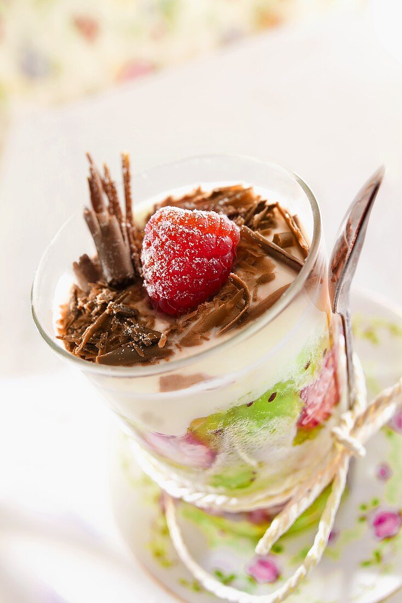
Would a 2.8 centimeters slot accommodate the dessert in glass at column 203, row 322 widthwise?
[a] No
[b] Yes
a
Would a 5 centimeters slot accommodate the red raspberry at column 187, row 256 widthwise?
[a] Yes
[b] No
a
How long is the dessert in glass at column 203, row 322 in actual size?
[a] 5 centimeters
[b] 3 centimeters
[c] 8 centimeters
c
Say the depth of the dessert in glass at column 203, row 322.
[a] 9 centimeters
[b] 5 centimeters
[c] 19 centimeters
c
